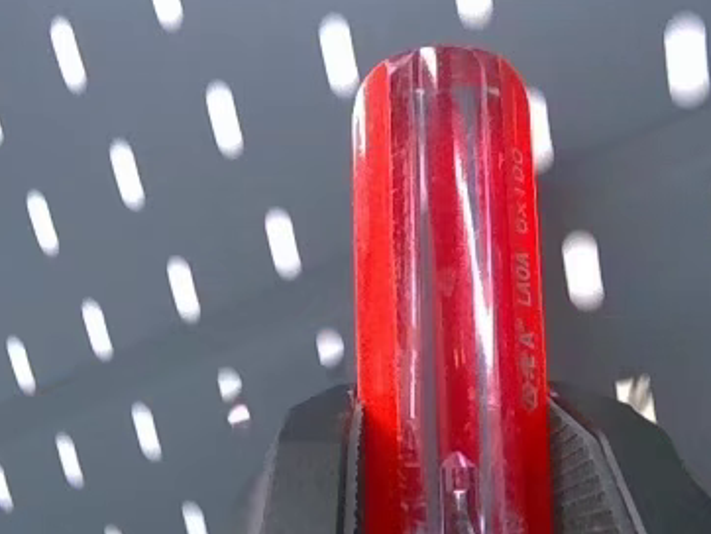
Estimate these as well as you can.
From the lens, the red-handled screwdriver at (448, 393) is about 8.6cm away.
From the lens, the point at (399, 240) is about 9.2cm away.
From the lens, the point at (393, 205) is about 9.4cm away.
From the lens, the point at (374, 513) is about 8.7cm away.
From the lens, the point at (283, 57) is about 14.3cm away.
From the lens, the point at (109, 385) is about 16.2cm away.
